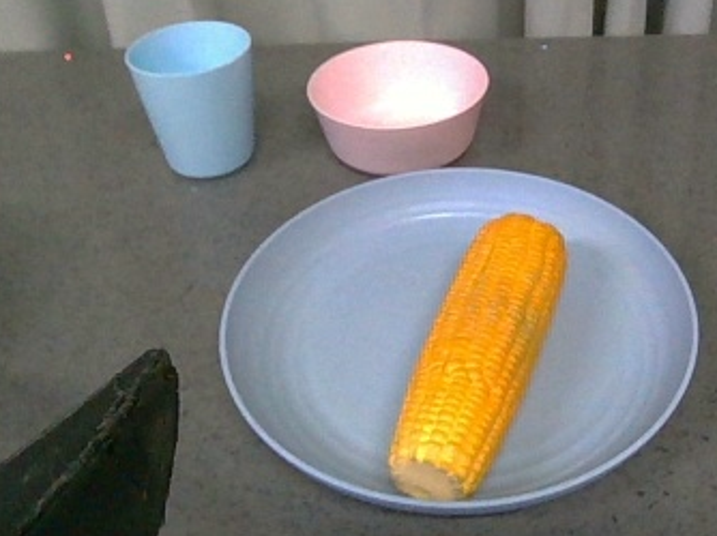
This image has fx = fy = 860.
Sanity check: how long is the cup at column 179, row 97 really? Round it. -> 10 cm
